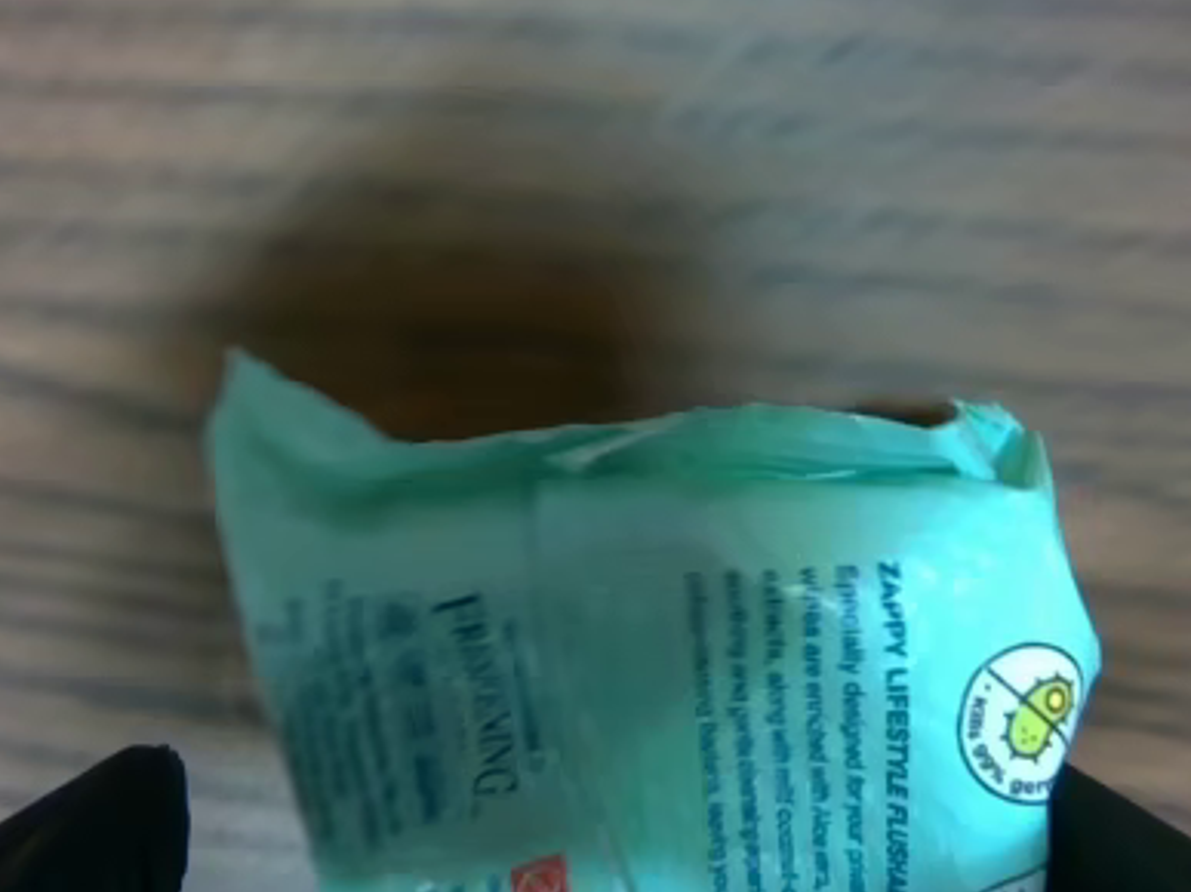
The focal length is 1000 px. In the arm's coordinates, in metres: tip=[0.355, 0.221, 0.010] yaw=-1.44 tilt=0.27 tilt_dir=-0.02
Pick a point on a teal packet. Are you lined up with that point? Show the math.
Teal packet: at (681, 659)
Going straight down, the gripper lands at: (598, 805)
Gap right in the picture ≈ 0.007 m
Gap up in the picture ≈ 0.020 m
Picture right, in the arm's axes = (cos(yaw), sin(yaw)) = (cos(-1.44), sin(-1.44)) = (0.130, -0.991)
Picture up, in the arm's axes = (-sin(yaw), cos(yaw)) = (0.991, 0.130)
Move = gap right × picture right + gap up × picture up = 0.007 × (0.130, -0.991) + 0.020 × (0.991, 0.130) = (0.021, -0.004) m
Target = tip + move = (0.355, 0.221) + (0.021, -0.004) = (0.376, 0.217) m
Length of the move = √(0.021² + (-0.004)²) = 0.021 m
Lined up (within 0.02 m)? 0.021 ≥ 0.02, so no
